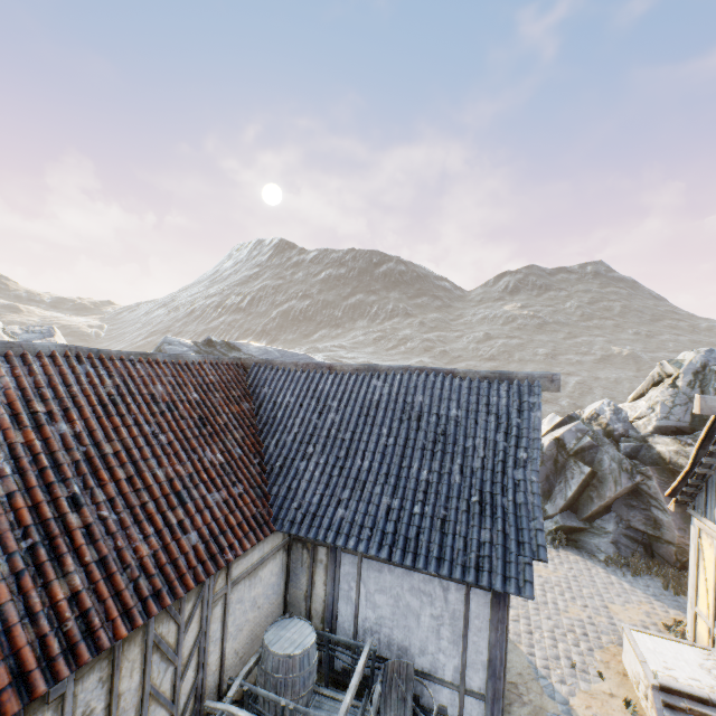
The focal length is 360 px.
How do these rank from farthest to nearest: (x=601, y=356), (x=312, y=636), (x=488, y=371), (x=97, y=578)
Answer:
(x=601, y=356)
(x=488, y=371)
(x=312, y=636)
(x=97, y=578)

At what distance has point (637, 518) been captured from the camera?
493 inches

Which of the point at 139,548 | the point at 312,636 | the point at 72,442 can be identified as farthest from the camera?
the point at 312,636

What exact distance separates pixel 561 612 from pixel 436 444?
6613 millimetres

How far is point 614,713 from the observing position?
655 centimetres

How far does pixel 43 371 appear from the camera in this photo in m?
5.37

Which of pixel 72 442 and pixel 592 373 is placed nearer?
pixel 72 442

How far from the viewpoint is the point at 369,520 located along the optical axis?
620 centimetres

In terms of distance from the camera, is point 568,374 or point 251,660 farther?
point 568,374

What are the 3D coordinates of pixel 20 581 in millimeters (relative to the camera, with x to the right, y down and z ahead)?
(-3362, 2225, 3568)

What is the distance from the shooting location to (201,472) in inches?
242

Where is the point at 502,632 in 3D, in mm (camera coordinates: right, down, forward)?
(2393, 4537, 5914)

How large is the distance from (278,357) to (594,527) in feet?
66.2

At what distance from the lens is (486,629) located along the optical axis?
19.7 ft

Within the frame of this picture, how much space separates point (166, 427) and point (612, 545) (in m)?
14.5

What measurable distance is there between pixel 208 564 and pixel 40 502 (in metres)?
2.21

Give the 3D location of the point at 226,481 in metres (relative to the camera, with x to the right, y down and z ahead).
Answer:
(-2.36, 2.22, 6.42)

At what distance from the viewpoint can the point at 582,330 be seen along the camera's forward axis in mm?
79062

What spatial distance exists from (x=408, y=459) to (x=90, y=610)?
491cm

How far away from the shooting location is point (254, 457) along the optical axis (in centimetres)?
752

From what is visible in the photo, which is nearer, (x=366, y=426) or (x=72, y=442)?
(x=72, y=442)

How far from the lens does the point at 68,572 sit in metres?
3.89

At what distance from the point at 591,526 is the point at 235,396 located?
13.4 m
